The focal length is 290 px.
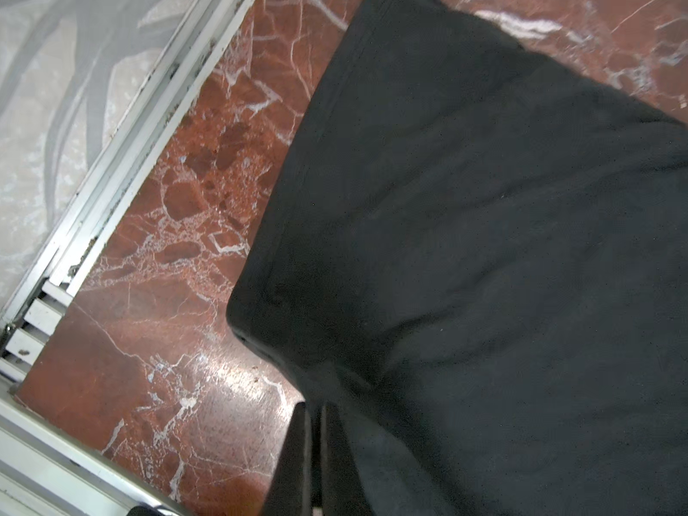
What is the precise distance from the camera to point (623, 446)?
0.818ft

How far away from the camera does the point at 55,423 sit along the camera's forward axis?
0.231m

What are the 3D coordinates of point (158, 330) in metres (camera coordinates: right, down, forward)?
(-0.165, 0.060, 0.243)

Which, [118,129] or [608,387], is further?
[118,129]

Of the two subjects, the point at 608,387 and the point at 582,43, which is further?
the point at 582,43

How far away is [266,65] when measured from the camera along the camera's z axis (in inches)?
10.19

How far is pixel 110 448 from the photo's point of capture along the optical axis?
237mm

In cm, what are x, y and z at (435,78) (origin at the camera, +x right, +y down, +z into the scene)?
(7.9, -14.7, 26.1)

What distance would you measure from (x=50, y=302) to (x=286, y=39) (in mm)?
319

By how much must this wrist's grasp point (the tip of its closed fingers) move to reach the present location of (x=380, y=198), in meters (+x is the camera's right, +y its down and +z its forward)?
(0.039, -0.099, 0.159)

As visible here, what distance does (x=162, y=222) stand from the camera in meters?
0.245

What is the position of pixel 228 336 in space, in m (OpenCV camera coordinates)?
(-0.104, 0.066, 0.251)

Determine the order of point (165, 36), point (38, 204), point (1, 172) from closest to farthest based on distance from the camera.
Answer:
point (1, 172), point (38, 204), point (165, 36)

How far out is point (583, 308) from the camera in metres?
0.254

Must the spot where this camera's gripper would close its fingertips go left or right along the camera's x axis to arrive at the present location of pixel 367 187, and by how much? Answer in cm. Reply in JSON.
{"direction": "right", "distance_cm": 2.8}

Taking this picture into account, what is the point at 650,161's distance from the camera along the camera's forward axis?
0.265 m

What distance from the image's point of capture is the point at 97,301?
23.7 centimetres

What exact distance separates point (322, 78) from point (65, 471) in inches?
15.48

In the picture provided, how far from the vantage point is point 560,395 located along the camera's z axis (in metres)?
0.248

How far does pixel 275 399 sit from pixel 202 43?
322 millimetres

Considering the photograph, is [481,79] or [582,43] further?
[582,43]

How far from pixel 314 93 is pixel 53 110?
0.728 feet

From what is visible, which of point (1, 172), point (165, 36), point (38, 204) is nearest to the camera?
point (1, 172)

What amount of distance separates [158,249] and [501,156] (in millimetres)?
308

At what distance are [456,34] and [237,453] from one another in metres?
0.399

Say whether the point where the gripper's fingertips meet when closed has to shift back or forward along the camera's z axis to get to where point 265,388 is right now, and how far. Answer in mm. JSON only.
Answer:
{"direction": "forward", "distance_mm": 160}

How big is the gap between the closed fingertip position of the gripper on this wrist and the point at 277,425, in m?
0.192
